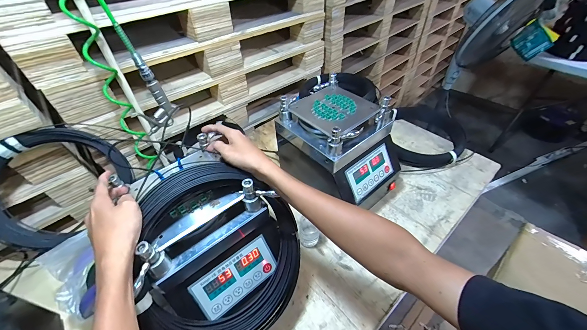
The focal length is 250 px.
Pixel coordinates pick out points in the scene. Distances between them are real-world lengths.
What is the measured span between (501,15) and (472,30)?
10.9 centimetres

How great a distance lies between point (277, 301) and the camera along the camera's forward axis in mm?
459

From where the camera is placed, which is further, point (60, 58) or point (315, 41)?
point (315, 41)

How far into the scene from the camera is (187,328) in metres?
0.396

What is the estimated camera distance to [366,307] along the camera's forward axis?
0.545 metres

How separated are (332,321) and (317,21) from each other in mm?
1084

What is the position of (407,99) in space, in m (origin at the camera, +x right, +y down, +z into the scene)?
(0.991, -0.571, 2.159)

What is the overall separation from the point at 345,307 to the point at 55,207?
0.951 m

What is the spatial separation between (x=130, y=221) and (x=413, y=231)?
0.647 meters

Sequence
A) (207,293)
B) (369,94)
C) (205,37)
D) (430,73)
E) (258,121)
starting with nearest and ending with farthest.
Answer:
1. (207,293)
2. (205,37)
3. (369,94)
4. (258,121)
5. (430,73)

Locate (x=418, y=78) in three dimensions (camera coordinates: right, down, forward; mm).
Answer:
(1071, -744, 2137)

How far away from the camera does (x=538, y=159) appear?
1784 mm

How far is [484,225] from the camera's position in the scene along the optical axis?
1.458 metres

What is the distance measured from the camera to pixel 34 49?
583 millimetres

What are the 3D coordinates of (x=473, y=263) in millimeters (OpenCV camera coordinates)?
(952, 521, 1313)

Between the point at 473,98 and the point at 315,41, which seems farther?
the point at 473,98

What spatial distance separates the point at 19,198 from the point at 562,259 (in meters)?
1.556

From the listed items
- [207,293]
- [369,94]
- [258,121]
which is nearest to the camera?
[207,293]

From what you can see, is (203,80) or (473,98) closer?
(203,80)

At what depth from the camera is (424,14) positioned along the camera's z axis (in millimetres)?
1602

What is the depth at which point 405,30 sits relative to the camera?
167.7 centimetres

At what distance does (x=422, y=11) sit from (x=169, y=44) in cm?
155.0

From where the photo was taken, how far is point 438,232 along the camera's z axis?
655mm
